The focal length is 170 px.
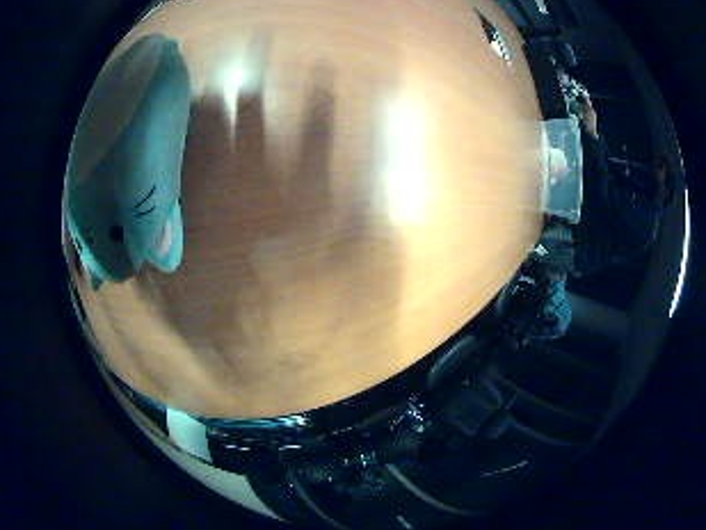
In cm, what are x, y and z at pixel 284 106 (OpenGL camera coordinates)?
(-5.0, 10.0, -7.8)

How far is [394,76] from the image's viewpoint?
0.09 m

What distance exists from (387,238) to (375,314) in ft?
0.27

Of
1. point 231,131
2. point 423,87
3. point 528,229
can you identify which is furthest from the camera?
point 528,229

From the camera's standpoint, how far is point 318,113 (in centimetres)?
8.7

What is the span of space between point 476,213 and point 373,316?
201mm

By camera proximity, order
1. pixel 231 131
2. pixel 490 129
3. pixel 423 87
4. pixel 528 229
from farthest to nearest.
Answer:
pixel 528 229 > pixel 490 129 > pixel 423 87 > pixel 231 131

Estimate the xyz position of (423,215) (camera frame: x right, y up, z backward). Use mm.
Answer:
(73, 48, -160)

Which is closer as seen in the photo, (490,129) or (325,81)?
(325,81)

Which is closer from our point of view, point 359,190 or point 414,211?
point 359,190

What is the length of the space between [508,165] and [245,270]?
433mm

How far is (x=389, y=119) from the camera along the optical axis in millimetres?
106

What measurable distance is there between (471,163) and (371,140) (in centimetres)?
15.6

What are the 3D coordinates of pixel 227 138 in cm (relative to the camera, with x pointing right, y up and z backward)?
(-8.4, 7.2, -7.4)

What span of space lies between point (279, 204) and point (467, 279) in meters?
0.29

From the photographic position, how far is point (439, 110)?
0.12m

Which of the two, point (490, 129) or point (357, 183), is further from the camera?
point (490, 129)

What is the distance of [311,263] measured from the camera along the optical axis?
134 mm

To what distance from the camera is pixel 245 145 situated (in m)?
0.08

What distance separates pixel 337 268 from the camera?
0.14 metres

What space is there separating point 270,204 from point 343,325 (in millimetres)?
128

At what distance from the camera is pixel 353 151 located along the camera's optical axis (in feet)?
0.36

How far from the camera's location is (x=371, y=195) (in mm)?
129
